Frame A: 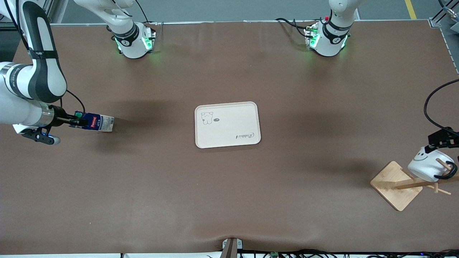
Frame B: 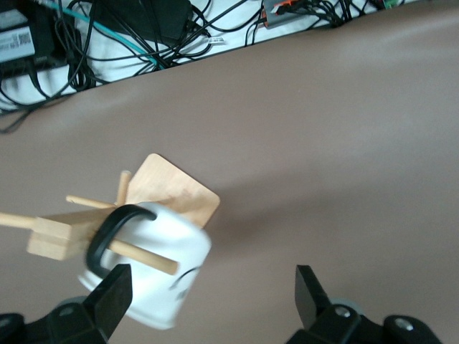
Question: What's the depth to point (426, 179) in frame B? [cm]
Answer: 53.2 centimetres

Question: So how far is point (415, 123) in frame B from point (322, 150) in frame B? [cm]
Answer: 19.2 centimetres

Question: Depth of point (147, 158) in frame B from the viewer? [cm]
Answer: 52.8 centimetres

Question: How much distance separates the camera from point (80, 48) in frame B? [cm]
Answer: 53.3 centimetres

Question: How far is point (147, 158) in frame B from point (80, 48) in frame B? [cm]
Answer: 25.3 centimetres

